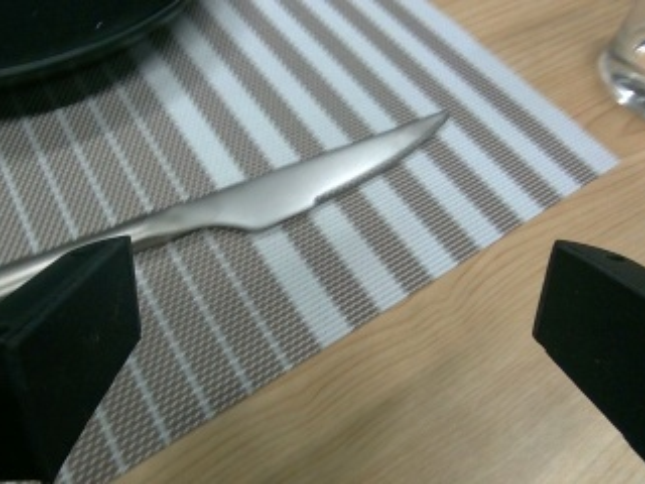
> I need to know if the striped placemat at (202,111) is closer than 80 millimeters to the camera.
no
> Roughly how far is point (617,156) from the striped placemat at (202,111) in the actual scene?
175 millimeters
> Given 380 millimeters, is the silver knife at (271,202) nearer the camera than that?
yes
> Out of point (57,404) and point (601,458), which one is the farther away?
point (601,458)
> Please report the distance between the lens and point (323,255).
151 millimeters
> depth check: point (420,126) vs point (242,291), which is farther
point (420,126)
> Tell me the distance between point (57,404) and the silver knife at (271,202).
100 millimeters
